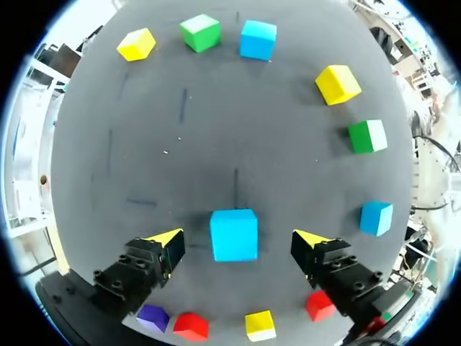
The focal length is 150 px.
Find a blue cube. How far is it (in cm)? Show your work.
Position in the image: (233, 234)
Edge pixels: (210, 235), (258, 235)
Apparent size = 258 - 210 = 48 px
Physical size ≈ 3.0 cm
Depth = focal length · physical size / apparent size = 150 · 3.0 / 48 = 9.4 cm
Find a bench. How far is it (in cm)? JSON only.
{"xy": [216, 130], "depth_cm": 11.8}
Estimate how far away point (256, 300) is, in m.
0.123
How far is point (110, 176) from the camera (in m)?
0.115
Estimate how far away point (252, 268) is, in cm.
12.2
